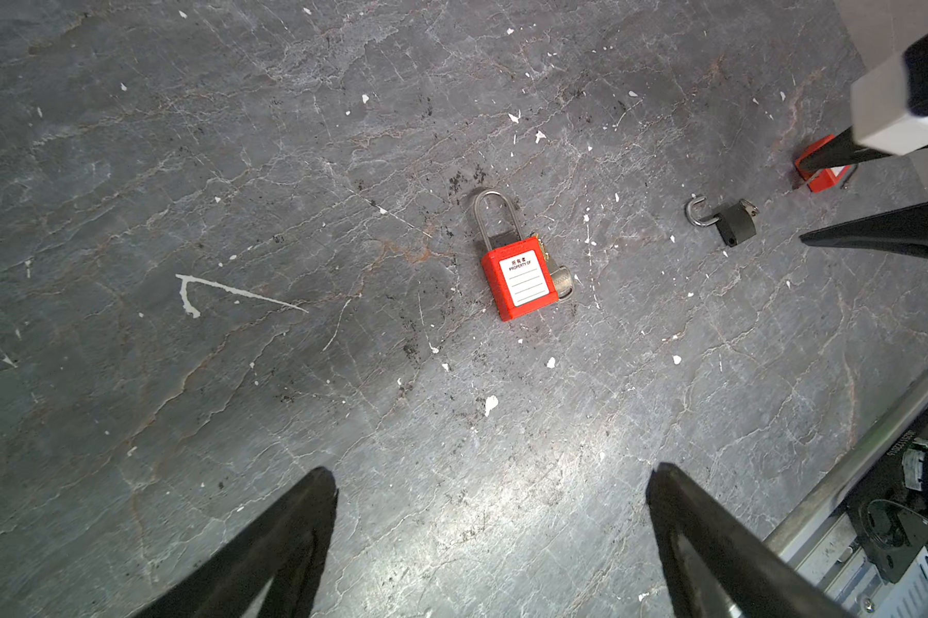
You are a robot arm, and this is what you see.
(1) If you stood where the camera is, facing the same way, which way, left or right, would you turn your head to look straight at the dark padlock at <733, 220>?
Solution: Right
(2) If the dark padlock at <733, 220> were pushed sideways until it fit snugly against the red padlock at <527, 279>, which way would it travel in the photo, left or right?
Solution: Left
